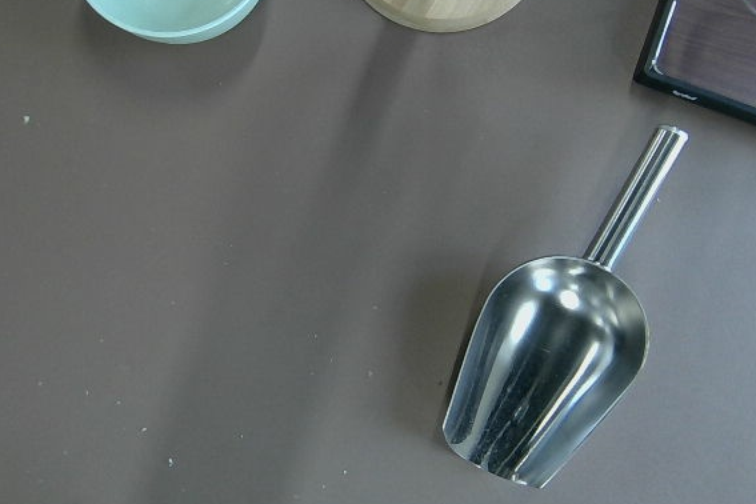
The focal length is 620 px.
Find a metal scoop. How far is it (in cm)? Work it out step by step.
Pixel: (556, 350)
Opposite edges: (527, 262), (647, 345)
Apparent size = √((647 − 527)² + (345 − 262)²) = 146 px
Physical size ≈ 8.2 cm
Depth = focal length × physical size / apparent size = 620 × 8.2 / 146 = 34.8 cm
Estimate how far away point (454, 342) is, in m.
0.404
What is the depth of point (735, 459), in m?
0.386
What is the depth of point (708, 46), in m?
0.419
